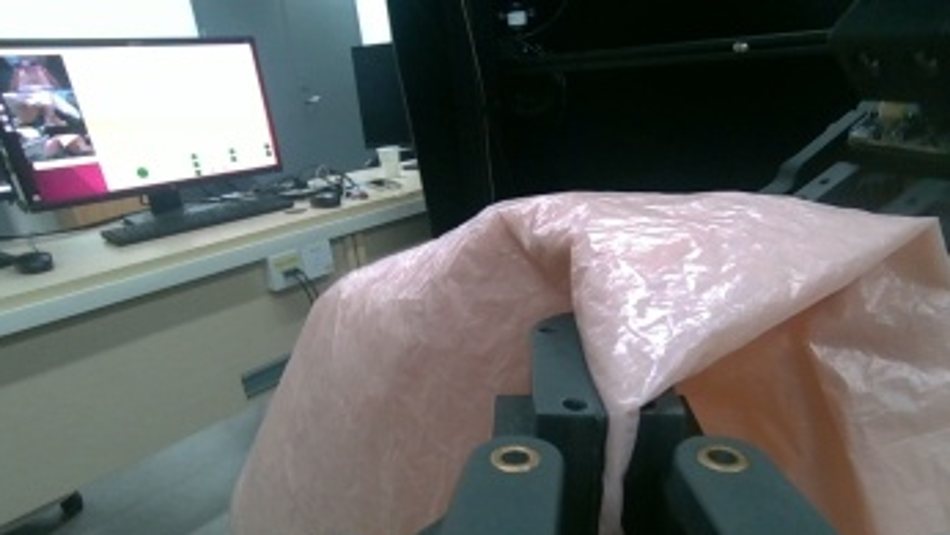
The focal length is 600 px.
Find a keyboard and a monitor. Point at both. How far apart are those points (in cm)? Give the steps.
Keyboard: at (193, 218), depth ~ 146.6 cm
Monitor: at (130, 116), depth ~ 141.1 cm
Difference across the image ~ 26.4 cm
Depth difference = 146.6 - 141.1 = 5.5 cm
Distance = sqrt(difference across the image**2 + depth difference**2) = sqrt(26.4**2 + 5.5**2) = 27.0 cm
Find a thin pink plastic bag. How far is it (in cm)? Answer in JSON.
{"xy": [775, 303], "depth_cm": 9.5}
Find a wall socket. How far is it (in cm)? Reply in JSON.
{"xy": [308, 259], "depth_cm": 145.3}
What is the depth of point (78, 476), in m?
1.188
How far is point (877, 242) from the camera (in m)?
0.105
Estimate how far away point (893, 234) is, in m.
0.107
